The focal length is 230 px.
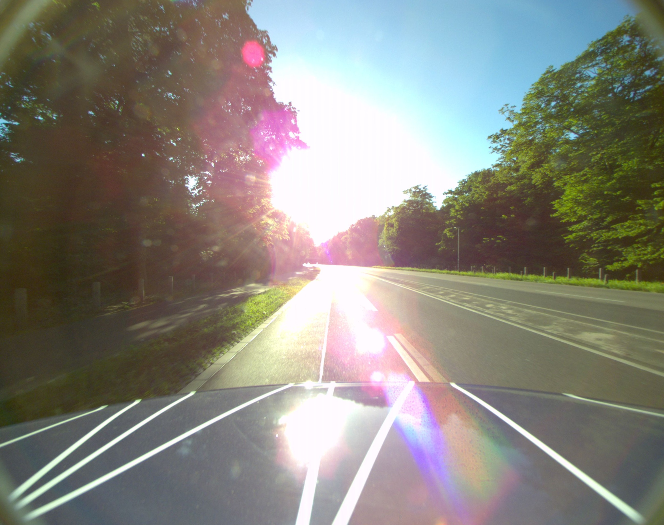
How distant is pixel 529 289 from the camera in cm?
1134

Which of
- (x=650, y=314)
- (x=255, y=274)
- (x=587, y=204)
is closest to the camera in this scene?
(x=650, y=314)

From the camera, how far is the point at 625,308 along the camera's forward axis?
276 inches

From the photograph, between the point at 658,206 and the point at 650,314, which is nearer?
the point at 650,314

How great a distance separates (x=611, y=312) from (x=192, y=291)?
1593cm

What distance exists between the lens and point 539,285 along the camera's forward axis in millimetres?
12530

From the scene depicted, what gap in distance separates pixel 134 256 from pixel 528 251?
100.0 feet

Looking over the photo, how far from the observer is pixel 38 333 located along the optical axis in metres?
5.52

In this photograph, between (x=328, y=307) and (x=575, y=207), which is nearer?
(x=328, y=307)

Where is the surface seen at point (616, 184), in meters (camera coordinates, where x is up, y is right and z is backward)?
(4.86, 17.24, -14.17)

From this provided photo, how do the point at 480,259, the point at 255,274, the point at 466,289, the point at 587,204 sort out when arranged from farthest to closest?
the point at 480,259 → the point at 255,274 → the point at 587,204 → the point at 466,289

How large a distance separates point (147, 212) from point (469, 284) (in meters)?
16.5

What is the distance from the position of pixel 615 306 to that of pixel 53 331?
51.9 ft

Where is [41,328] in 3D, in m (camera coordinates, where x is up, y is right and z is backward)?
(-1.59, -7.30, -5.82)

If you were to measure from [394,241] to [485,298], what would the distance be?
143 feet

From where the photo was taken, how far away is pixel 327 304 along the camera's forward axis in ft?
30.6

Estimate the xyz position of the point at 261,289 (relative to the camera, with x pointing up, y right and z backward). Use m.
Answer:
(-1.52, -4.40, -14.36)

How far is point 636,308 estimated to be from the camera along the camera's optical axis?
688 centimetres

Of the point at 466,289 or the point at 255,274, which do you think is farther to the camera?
the point at 255,274

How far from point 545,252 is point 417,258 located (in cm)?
2284

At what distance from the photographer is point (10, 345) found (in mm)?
4802

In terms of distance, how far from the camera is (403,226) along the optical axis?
49061 millimetres

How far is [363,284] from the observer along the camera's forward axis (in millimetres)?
15953
